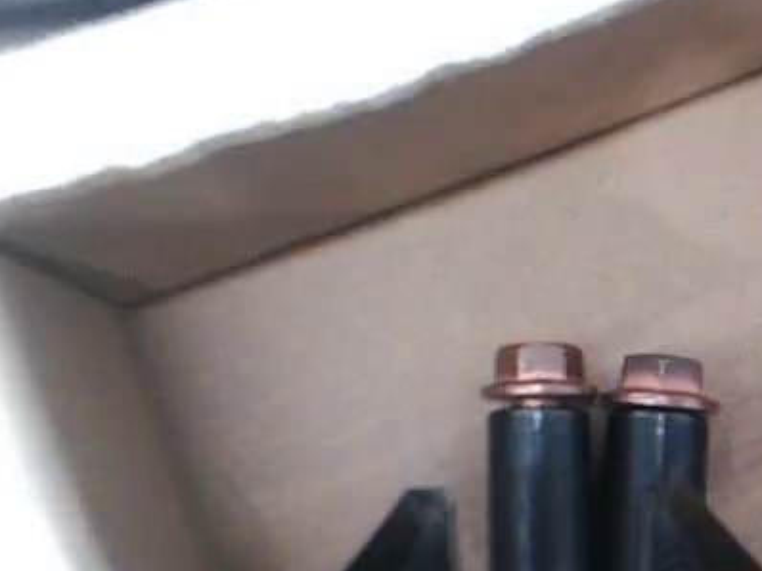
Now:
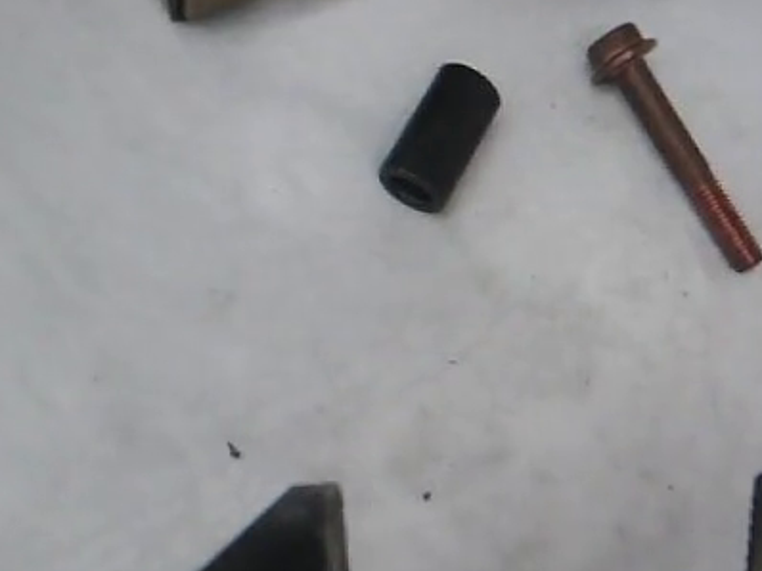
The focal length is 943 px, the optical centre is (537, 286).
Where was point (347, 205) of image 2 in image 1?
out of view
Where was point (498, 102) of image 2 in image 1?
out of view
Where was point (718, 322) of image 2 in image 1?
out of view
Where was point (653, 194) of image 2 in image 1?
out of view
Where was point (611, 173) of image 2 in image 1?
out of view
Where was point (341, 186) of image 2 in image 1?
out of view
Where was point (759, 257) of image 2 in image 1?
out of view
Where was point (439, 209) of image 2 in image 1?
out of view
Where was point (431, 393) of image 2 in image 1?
out of view
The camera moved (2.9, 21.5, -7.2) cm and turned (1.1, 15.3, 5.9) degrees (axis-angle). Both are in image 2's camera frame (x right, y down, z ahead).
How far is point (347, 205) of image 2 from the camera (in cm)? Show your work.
Same point in image 1: out of view, so can't triangulate
Depth ≈ 22.3 cm
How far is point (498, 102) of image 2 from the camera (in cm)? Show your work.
Same point in image 1: out of view, so can't triangulate
Depth ≈ 23.2 cm
